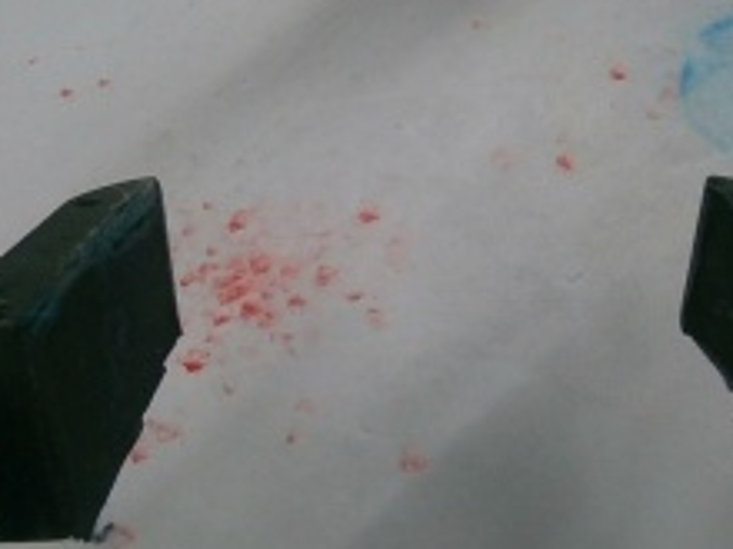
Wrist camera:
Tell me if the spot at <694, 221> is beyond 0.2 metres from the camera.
no
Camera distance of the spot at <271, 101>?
0.197 metres
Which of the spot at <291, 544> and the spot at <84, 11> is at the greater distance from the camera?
the spot at <84, 11>
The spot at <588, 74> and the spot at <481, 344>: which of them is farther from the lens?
the spot at <588, 74>
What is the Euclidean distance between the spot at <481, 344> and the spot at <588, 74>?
0.076 metres
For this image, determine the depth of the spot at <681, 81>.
0.167 metres
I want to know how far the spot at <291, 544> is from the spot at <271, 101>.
0.116 metres
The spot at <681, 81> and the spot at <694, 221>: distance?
0.040 metres
